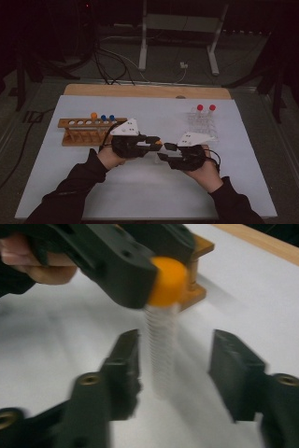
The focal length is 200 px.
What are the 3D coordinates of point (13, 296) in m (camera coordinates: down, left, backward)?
(-0.066, 0.226, -0.343)

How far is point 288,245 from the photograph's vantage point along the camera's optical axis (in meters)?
0.428

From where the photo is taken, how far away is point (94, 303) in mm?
318

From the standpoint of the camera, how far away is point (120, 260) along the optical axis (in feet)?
0.225

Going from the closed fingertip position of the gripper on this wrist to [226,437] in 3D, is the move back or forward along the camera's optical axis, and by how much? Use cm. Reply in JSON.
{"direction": "forward", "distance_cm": 7.5}

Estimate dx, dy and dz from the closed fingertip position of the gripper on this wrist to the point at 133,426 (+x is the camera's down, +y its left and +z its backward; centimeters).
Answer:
(8.3, 2.7, -8.7)

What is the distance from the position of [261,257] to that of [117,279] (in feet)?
1.283

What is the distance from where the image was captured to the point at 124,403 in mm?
81

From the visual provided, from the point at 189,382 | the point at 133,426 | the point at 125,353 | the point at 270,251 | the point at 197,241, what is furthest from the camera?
the point at 270,251

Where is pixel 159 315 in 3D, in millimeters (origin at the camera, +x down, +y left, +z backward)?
(-9, -5, -93)

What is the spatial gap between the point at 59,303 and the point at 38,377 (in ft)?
0.431

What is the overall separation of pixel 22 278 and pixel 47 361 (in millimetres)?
101

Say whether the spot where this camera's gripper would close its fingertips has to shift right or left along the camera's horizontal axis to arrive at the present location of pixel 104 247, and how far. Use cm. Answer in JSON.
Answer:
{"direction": "left", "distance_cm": 2.8}

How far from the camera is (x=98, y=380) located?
0.072m

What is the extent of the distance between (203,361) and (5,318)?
0.969ft

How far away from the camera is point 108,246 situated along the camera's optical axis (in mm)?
69

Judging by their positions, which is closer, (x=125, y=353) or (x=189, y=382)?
(x=125, y=353)

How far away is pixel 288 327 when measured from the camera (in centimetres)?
26.3

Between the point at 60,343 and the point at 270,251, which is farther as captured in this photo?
the point at 270,251

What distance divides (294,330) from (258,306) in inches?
2.28

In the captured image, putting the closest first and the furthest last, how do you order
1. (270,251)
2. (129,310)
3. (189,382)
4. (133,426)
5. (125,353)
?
1. (125,353)
2. (133,426)
3. (189,382)
4. (129,310)
5. (270,251)

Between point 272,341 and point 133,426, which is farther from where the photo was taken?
point 272,341

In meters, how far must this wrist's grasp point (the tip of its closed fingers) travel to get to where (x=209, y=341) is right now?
0.160

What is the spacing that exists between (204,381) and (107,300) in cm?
19.0

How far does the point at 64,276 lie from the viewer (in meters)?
0.159

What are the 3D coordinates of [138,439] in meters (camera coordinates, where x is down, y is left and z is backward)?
(0.097, 0.010, -0.191)

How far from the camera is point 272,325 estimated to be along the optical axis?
0.267m
